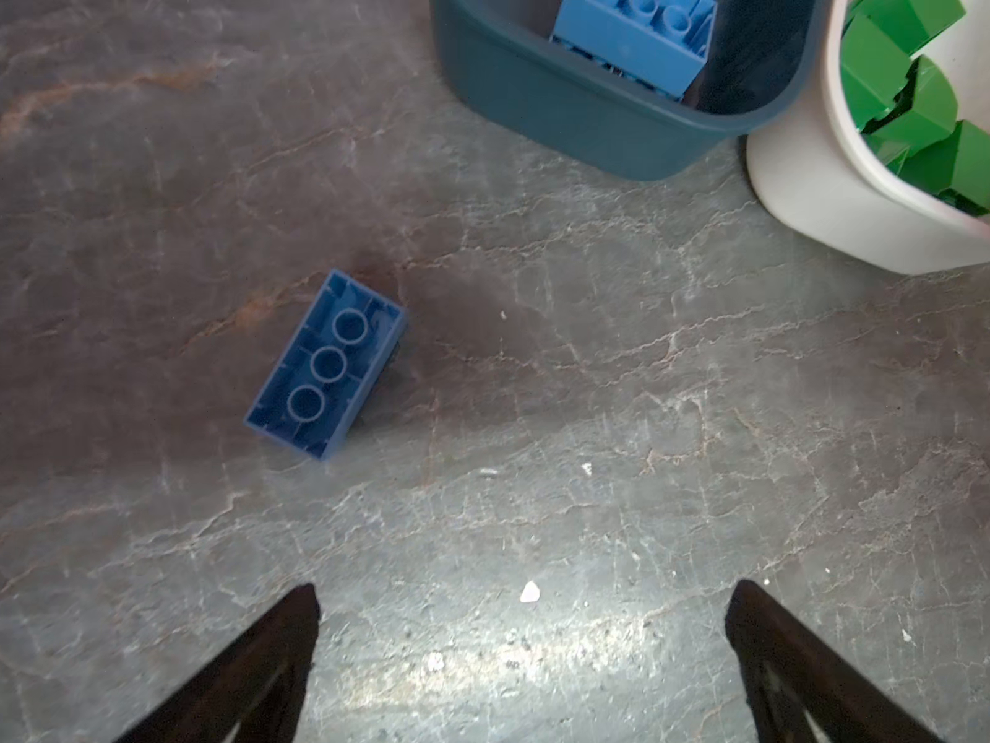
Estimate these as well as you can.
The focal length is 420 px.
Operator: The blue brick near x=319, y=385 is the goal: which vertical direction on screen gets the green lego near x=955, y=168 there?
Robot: Down.
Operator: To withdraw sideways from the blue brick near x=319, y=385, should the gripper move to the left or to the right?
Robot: Right.
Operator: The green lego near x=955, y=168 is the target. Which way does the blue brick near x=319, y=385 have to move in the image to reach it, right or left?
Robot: Right.
